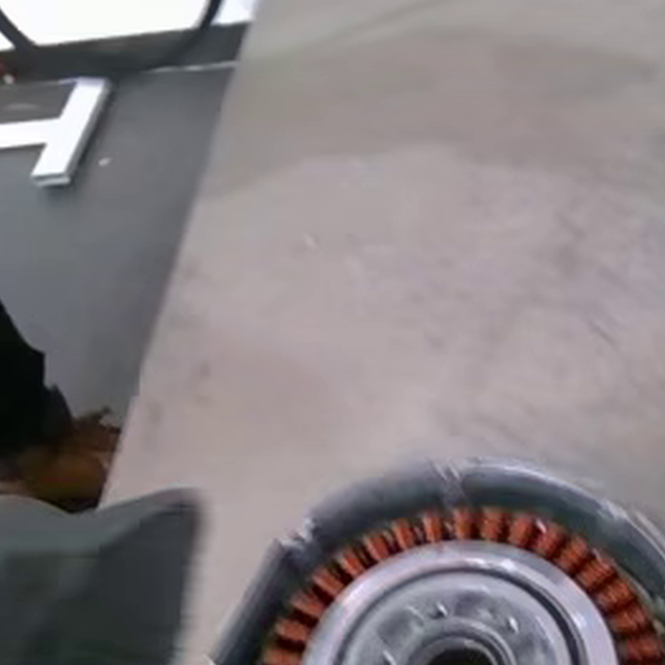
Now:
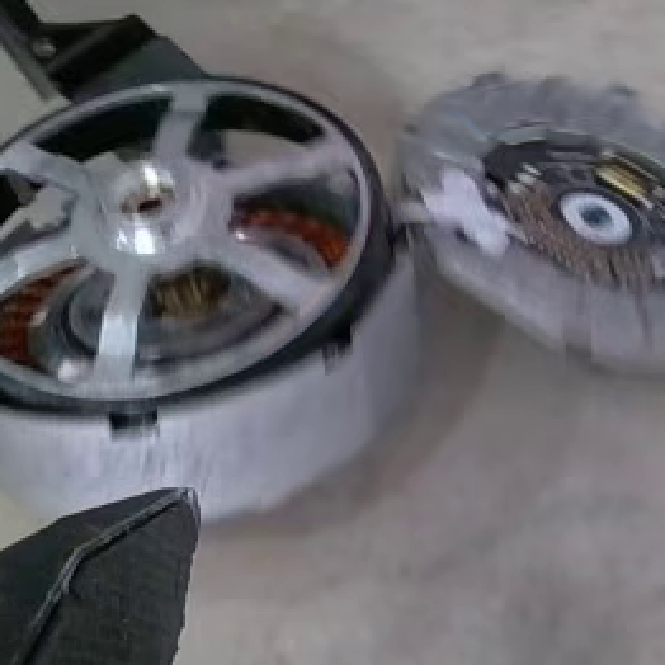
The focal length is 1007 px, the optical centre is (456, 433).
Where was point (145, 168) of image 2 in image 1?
moved
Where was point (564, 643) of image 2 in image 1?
out of view
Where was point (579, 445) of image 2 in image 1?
out of view
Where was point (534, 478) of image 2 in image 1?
out of view
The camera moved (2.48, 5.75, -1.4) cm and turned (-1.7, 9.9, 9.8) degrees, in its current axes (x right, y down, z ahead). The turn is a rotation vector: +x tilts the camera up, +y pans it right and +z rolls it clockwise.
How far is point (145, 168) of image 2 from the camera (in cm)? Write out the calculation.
In image 1: it moved, so can't triangulate
Depth ≈ 19.0 cm
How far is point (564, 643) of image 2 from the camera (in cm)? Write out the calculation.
In image 1: out of view, so can't triangulate
Depth ≈ 17.1 cm
